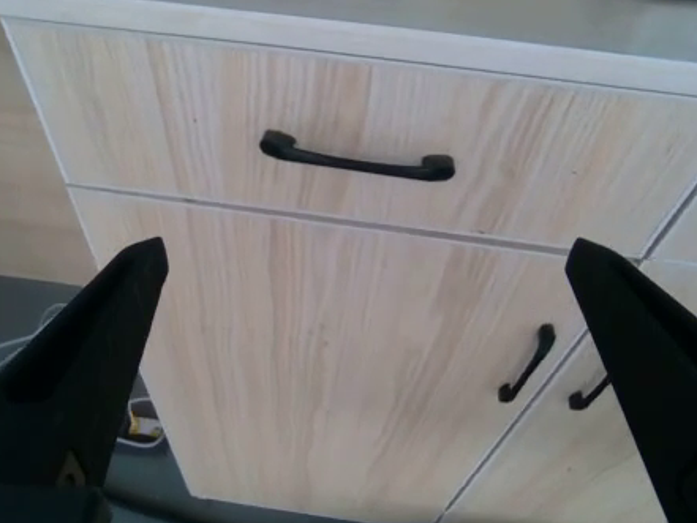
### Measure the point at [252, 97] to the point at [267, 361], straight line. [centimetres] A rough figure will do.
~30 centimeters

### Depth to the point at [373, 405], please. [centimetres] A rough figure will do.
~58 centimeters

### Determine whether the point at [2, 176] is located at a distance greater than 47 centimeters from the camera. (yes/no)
Yes

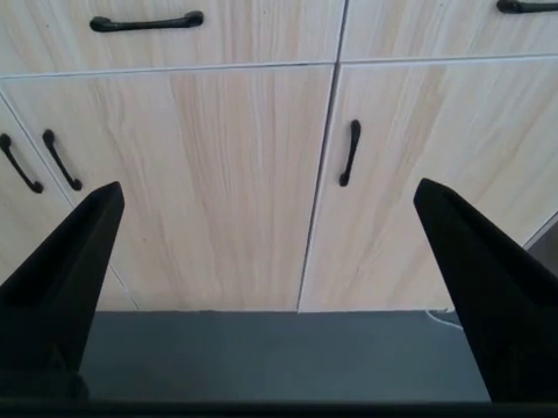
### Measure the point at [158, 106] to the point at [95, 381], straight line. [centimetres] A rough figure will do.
~86 centimeters

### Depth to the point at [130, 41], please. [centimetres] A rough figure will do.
~42 centimeters

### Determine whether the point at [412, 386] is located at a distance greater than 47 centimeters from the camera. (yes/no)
Yes

